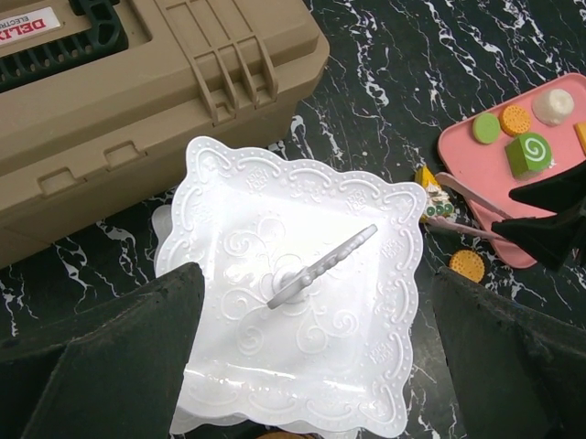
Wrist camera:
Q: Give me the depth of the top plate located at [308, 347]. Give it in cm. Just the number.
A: 21.9
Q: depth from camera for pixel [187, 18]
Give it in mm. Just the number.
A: 309
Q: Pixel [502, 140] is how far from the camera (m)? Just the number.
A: 0.560
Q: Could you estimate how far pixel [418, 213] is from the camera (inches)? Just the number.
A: 9.3
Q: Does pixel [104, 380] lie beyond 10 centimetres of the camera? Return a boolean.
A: false
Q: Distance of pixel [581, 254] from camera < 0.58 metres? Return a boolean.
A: true
